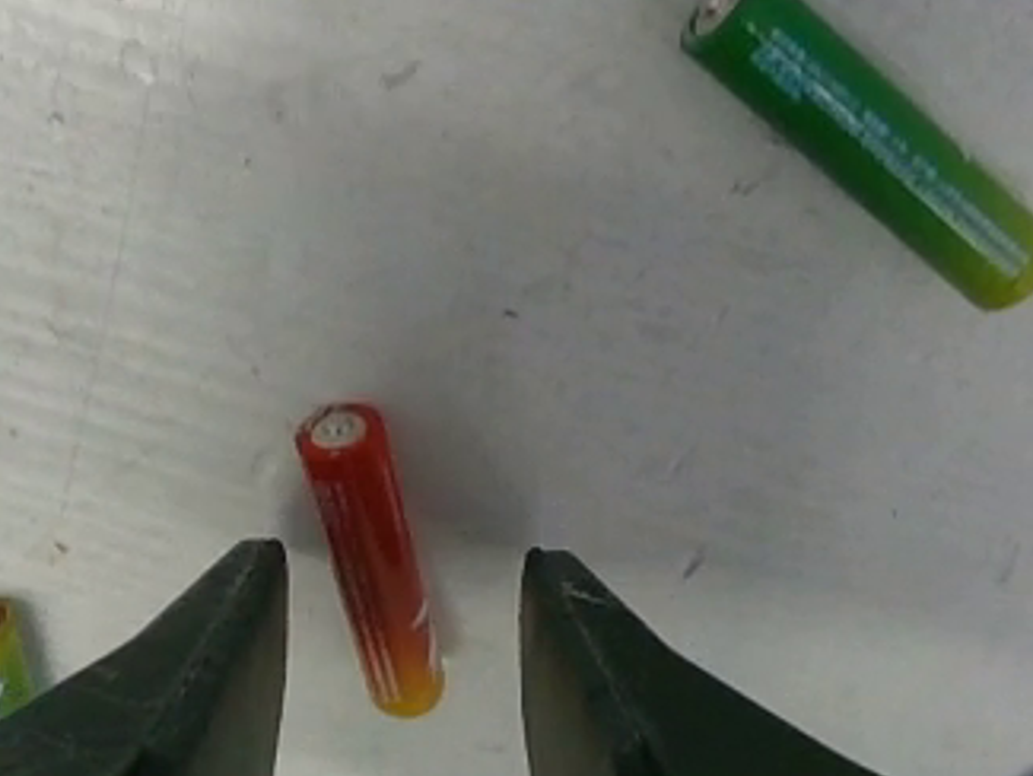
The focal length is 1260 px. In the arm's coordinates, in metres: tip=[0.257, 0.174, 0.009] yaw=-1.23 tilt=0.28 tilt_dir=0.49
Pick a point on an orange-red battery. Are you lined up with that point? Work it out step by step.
Orange-red battery: pixel (370, 558)
Going straight down, the gripper lands at: (398, 561)
Error right in the picture ≈ -0.003 m
Error up in the picture ≈ 0.000 m
Picture right, in the arm's axes = (cos(yaw), sin(yaw)) = (cos(-1.23), sin(-1.23)) = (0.334, -0.942)
Picture up, in the arm's axes = (-sin(yaw), cos(yaw)) = (0.942, 0.334)
Move = error right × picture right + error up × picture up = -0.003 × (0.334, -0.942) + 0.000 × (0.942, 0.334) = (-0.001, 0.003) m
Goal = tip + move = (0.257, 0.174) + (-0.001, 0.003) = (0.256, 0.177) m
Distance to move = √((-0.001)² + 0.003²) = 0.003 m
Lined up (within 0.02 m)? 0.003 < 0.02, so yes
